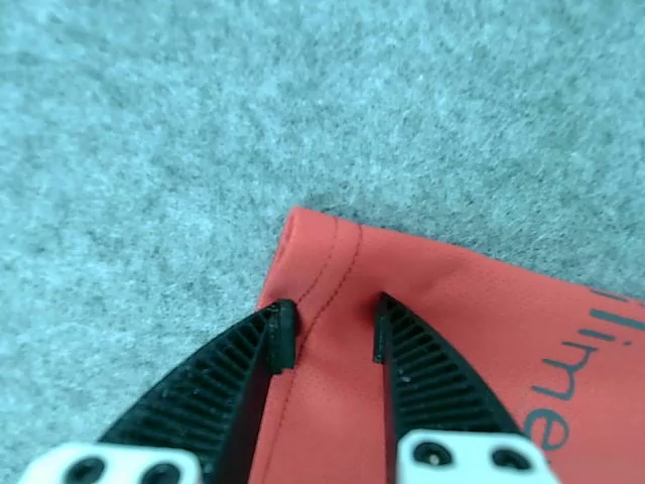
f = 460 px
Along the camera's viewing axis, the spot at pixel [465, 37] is 10.5 cm out.
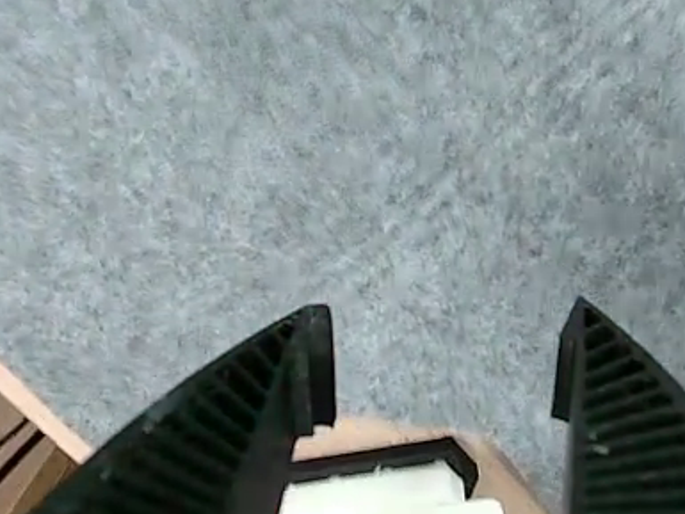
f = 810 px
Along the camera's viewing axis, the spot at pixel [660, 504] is 8.7 cm out.
